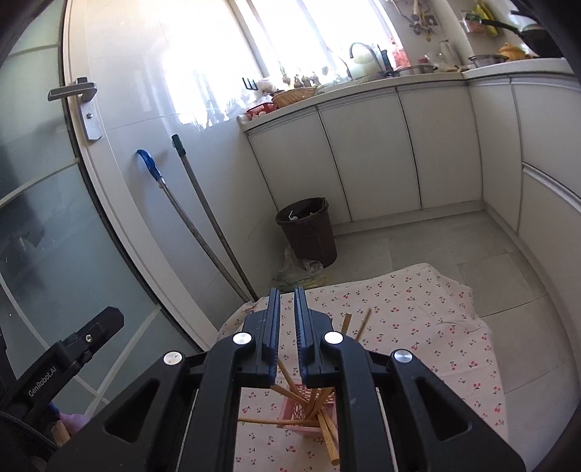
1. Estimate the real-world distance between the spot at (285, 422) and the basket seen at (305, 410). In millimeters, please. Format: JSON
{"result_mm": 52}
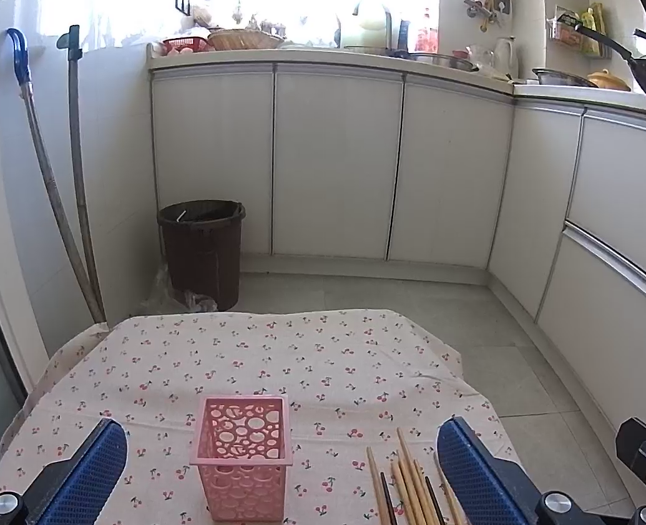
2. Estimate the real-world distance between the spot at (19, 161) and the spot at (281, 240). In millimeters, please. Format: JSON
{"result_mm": 907}
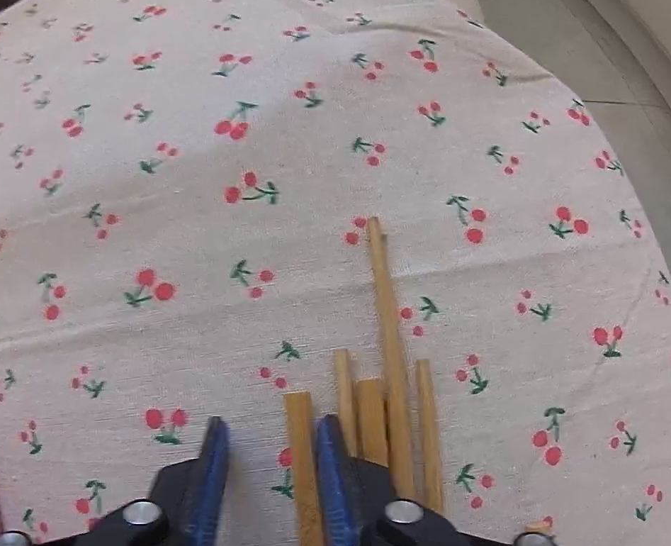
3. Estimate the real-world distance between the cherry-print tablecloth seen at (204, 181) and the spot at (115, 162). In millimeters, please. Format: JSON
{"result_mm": 39}
